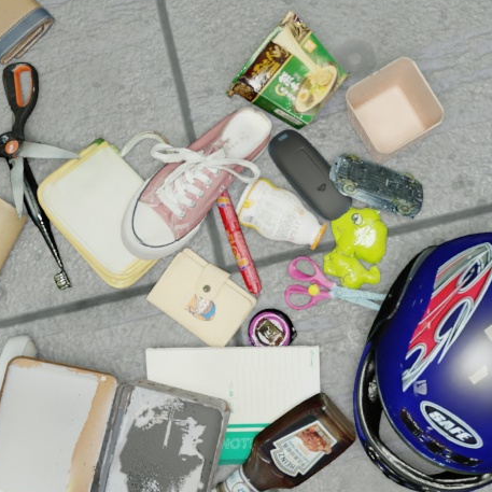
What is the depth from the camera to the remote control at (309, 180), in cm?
121.3
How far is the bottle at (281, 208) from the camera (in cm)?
120.2
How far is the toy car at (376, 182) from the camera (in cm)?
119.7
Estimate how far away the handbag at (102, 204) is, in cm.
122.9
